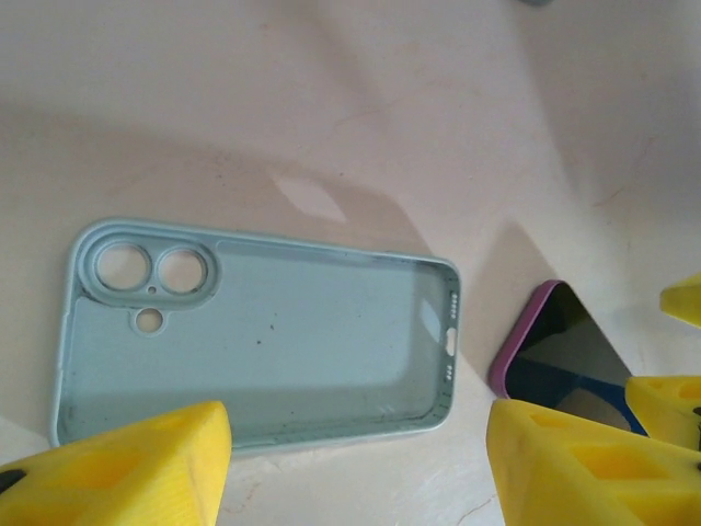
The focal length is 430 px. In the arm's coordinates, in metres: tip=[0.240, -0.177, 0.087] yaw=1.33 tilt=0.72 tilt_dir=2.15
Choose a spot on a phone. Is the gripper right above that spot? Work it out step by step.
Phone: pixel (555, 362)
Spot straight below the gripper: (257, 369)
Gap right in the image ≈ 0.160 m
Gap up in the image ≈ -0.012 m
Image right, in the arm's axes = (cos(yaw), sin(yaw)) = (cos(1.33), sin(1.33)) = (0.238, 0.971)
Image up, in the arm's axes = (-sin(yaw), cos(yaw)) = (-0.971, 0.238)
Move = gap right × image right + gap up × image up = 0.160 × (0.238, 0.971) + (-0.012) × (-0.971, 0.238) = (0.050, 0.153) m
New position = tip + move = (0.240, -0.177) + (0.050, 0.153) = (0.290, -0.024) m
Length of the move = √(0.050² + 0.153²) = 0.161 m
Lined up (within 0.02 m)? 0.161 ≥ 0.02, so no
